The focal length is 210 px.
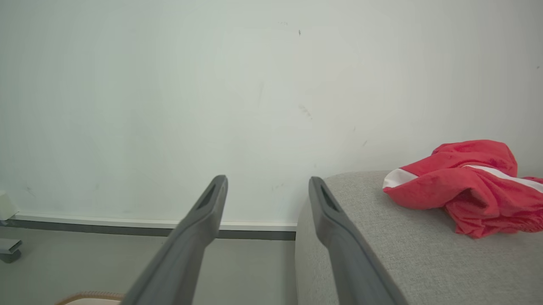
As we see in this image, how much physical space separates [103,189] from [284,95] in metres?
0.622

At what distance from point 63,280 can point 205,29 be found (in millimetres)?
784

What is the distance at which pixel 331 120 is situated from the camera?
19.78 inches

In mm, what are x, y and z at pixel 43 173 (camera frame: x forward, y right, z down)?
(616, -711, 12)

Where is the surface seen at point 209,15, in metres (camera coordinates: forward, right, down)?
(0.414, -0.122, -0.315)

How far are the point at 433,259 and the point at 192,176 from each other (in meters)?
0.562

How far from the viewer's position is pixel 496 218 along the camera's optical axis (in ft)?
0.696

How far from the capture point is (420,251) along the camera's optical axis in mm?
230

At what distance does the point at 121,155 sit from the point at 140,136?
0.092m

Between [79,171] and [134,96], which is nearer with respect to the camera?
[134,96]

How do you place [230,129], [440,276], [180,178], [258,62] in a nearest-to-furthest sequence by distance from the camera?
1. [440,276]
2. [258,62]
3. [230,129]
4. [180,178]

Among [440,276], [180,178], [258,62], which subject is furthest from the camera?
[180,178]

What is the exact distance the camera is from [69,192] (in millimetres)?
647

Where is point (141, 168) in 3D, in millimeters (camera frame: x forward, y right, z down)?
(594, -371, -1)

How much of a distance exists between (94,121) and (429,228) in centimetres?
74.8

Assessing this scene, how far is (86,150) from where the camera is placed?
1.881 feet

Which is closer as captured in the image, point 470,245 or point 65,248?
point 470,245

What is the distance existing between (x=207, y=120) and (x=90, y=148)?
35.8 cm

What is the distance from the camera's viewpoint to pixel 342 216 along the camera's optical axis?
0.081 metres

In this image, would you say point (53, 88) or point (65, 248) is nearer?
point (53, 88)

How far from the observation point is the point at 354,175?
0.406 meters

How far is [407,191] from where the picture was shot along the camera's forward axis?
0.871 feet

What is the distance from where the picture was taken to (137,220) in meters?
0.687
